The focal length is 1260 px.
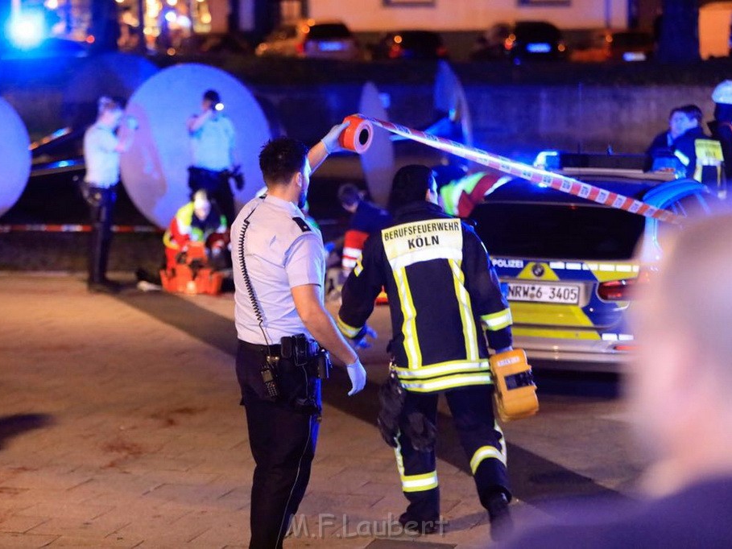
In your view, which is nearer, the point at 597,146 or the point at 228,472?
the point at 228,472

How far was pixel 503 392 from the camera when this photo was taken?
530 centimetres

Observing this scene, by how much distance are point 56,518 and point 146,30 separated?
42033 mm

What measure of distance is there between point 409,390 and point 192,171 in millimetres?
8644

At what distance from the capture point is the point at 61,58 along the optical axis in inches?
1117

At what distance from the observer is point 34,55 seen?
29.8m

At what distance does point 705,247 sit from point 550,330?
6397 millimetres

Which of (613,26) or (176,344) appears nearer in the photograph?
(176,344)

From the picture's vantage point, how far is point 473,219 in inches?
332

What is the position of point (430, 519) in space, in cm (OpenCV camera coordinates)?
(29, 111, 574)

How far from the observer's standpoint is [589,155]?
349 inches

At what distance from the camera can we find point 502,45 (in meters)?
36.9

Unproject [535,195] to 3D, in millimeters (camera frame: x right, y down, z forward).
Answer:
(1126, -526, 8382)

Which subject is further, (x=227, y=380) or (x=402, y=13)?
(x=402, y=13)

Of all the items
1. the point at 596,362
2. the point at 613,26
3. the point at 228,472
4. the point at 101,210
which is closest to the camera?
the point at 228,472

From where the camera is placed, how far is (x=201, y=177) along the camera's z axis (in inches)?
539

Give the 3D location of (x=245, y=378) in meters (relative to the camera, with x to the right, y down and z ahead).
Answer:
(-0.47, 0.41, 4.95)

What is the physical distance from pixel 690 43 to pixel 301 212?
22235 millimetres

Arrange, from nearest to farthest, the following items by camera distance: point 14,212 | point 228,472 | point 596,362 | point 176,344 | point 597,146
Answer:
point 228,472, point 596,362, point 176,344, point 14,212, point 597,146

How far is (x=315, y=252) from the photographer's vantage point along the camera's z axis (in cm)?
487

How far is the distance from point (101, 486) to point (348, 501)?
4.29 feet

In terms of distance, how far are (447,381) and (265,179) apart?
1186 mm

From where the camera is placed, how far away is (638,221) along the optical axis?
8078 mm
